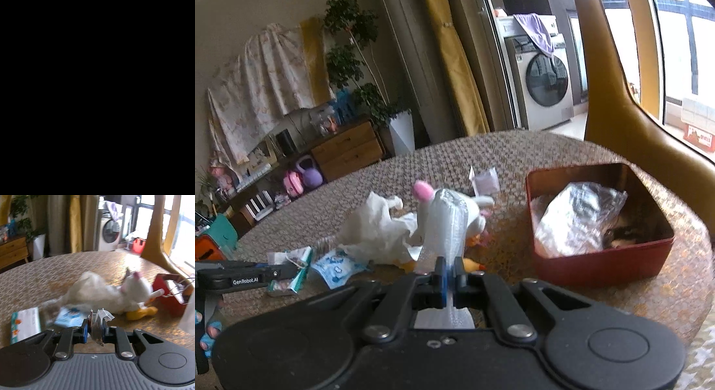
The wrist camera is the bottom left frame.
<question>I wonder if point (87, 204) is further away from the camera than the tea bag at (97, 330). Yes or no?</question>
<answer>Yes</answer>
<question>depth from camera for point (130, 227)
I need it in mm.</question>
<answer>Around 2222 millimetres</answer>
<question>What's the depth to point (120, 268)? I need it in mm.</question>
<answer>Around 519 millimetres</answer>
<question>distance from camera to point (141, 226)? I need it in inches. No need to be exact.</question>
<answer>Around 87 inches</answer>
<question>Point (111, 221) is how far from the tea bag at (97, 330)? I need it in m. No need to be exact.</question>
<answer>Around 1.93 metres</answer>
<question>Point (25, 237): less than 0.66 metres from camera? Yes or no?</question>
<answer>No</answer>
